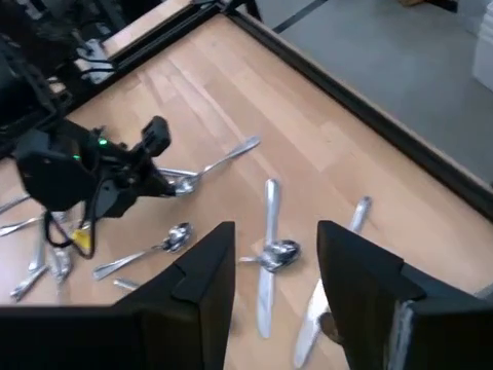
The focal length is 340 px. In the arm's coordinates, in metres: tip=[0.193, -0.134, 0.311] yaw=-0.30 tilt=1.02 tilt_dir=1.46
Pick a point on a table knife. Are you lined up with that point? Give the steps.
Table knife: at (315, 307)
Where the gripper would land if lowered straight down: (344, 367)
Gap right in the image ≈ -0.022 m
Gap up in the image ≈ 0.062 m
Image right, in the arm's axes = (cos(yaw), sin(yaw)) = (cos(-0.30), sin(-0.30)) = (0.955, -0.296)
Image up, in the arm's axes = (-sin(yaw), cos(yaw)) = (0.296, 0.955)
Move = gap right × image right + gap up × image up = -0.022 × (0.955, -0.296) + 0.062 × (0.296, 0.955) = (-0.003, 0.066) m
Goal = tip + move = (0.193, -0.134) + (-0.003, 0.066) = (0.190, -0.068) m
Distance to move = √((-0.003)² + 0.066²) = 0.066 m
Lined up (within 0.02 m)? 0.066 ≥ 0.02, so no
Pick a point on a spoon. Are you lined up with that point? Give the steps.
Spoon: at (172, 245)
Where the gripper would land if lowered straight down: (344, 367)
Gap right in the image ≈ -0.214 m
Gap up in the image ≈ 0.162 m
Image right, in the arm's axes = (cos(yaw), sin(yaw)) = (cos(-0.30), sin(-0.30)) = (0.955, -0.296)
Image up, in the arm's axes = (-sin(yaw), cos(yaw)) = (0.296, 0.955)
Move = gap right × image right + gap up × image up = -0.214 × (0.955, -0.296) + 0.162 × (0.296, 0.955) = (-0.156, 0.218) m
Goal = tip + move = (0.193, -0.134) + (-0.156, 0.218) = (0.037, 0.084) m
Distance to move = √((-0.156)² + 0.218²) = 0.268 m
Lined up (within 0.02 m)? 0.268 ≥ 0.02, so no
